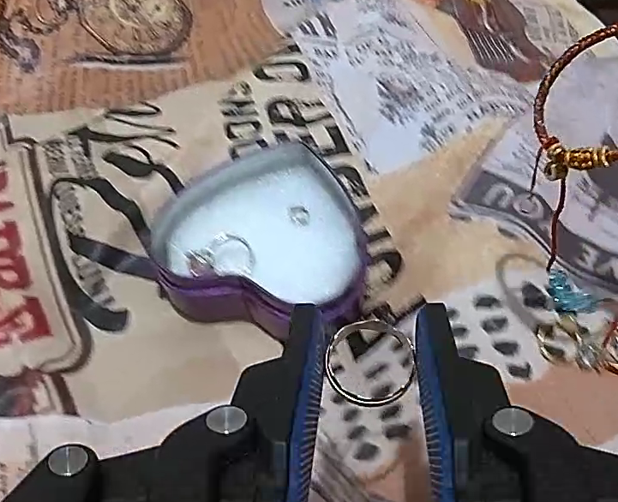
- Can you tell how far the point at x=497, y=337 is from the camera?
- Approximately 20 cm.
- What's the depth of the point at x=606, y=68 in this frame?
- Approximately 39 cm.
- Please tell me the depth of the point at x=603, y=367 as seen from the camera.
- Approximately 18 cm.
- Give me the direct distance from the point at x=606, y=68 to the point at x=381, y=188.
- Approximately 26 cm.
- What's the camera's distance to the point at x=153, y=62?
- Approximately 48 cm.
